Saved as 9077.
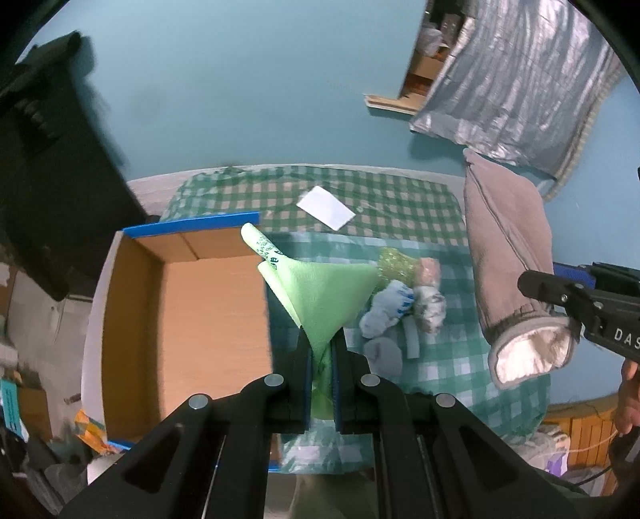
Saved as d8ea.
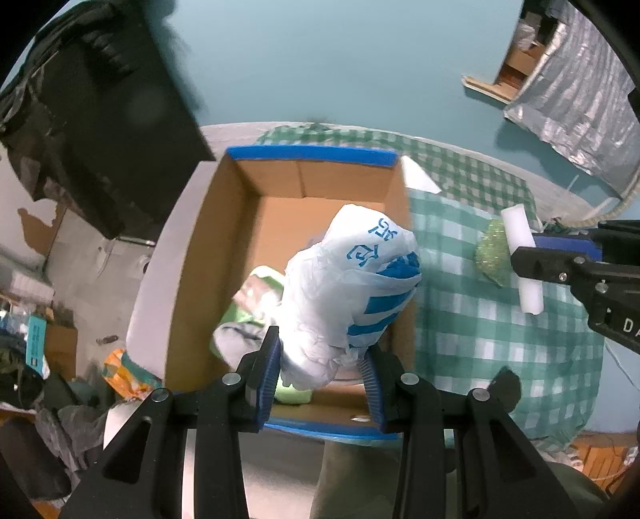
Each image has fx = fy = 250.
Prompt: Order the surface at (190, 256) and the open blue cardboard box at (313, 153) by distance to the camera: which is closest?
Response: The surface at (190, 256), it seems.

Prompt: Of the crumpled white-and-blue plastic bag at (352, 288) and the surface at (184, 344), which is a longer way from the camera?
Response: It's the surface at (184, 344).

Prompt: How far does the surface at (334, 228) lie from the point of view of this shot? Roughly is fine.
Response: The camera is 9 cm from the surface at (334, 228).

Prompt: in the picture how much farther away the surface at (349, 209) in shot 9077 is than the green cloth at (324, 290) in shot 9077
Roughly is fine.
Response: 74 cm farther.

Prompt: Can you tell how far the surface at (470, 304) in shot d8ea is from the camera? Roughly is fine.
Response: The surface at (470, 304) in shot d8ea sits about 30 cm away.

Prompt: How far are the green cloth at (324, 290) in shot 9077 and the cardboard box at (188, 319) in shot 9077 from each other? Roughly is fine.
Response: About 31 cm.

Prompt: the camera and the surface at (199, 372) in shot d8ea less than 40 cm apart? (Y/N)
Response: Y

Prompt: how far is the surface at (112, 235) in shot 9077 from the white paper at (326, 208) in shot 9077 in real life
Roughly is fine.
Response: Just about 90 cm.

